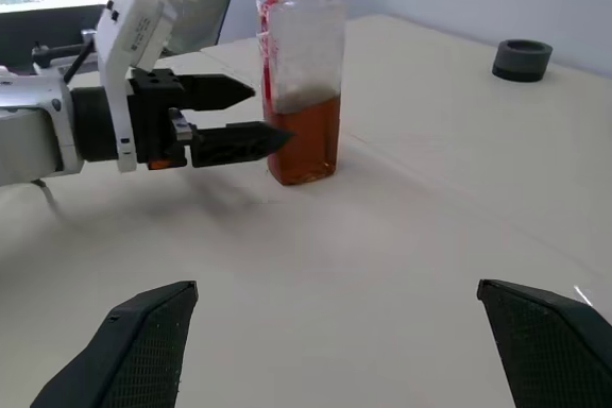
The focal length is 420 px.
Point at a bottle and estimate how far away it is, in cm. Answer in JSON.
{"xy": [303, 31], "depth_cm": 29.0}
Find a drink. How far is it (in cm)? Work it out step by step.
Position in the image: (307, 159)
Opposite edges: (303, 109), (307, 181)
Size in pixels = √((307 - 303)² + (181 - 109)²) = 72 px
Actual size ≈ 6.0 cm
Depth = focal length × actual size / size in pixels = 420 × 6.0 / 72 = 35.0 cm
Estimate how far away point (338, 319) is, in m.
0.241
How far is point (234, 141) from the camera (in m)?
0.296
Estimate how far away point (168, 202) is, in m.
0.337
